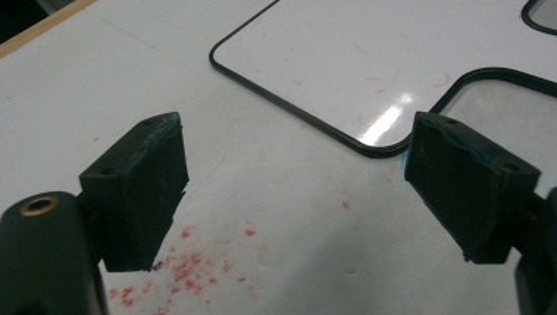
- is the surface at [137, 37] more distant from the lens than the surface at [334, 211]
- Yes
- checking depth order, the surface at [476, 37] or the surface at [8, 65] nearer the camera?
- The surface at [476, 37] is in front.
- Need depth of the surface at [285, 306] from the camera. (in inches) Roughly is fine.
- That's 5 in.
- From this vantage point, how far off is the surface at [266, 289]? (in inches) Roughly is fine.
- Estimated at 5 in.
